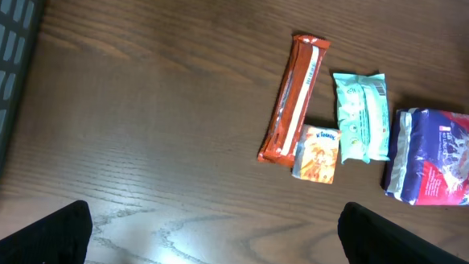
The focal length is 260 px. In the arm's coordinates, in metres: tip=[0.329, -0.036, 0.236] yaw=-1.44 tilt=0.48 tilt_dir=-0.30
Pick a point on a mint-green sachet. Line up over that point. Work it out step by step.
Mint-green sachet: at (362, 106)
Spot straight below the gripper: (170, 145)
Gap right in the picture ≈ 0.246 m
Gap up in the picture ≈ 0.053 m
Picture right, in the arm's axes = (cos(yaw), sin(yaw)) = (cos(-1.44), sin(-1.44)) = (0.130, -0.991)
Picture up, in the arm's axes = (-sin(yaw), cos(yaw)) = (0.991, 0.130)
Move = gap right × picture right + gap up × picture up = 0.246 × (0.130, -0.991) + 0.053 × (0.991, 0.130) = (0.085, -0.237) m
Goal = tip + move = (0.329, -0.036) + (0.085, -0.237) = (0.414, -0.273) m
Distance to move = √(0.085² + (-0.237)²) = 0.252 m
Lined up before the move (within 0.02 m)? 0.252 ≥ 0.02, so no
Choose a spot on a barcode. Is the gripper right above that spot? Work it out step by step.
Barcode: at (378, 85)
Spot straight below the gripper: (170, 145)
Gap right in the picture ≈ 0.264 m
Gap up in the picture ≈ 0.080 m
Picture right, in the arm's axes = (cos(yaw), sin(yaw)) = (cos(-1.44), sin(-1.44)) = (0.130, -0.991)
Picture up, in the arm's axes = (-sin(yaw), cos(yaw)) = (0.991, 0.130)
Move = gap right × picture right + gap up × picture up = 0.264 × (0.130, -0.991) + 0.080 × (0.991, 0.130) = (0.114, -0.251) m
Goal = tip + move = (0.329, -0.036) + (0.114, -0.251) = (0.443, -0.287) m
Distance to move = √(0.114² + (-0.251)²) = 0.276 m
Lined up (within 0.02 m)? 0.276 ≥ 0.02, so no
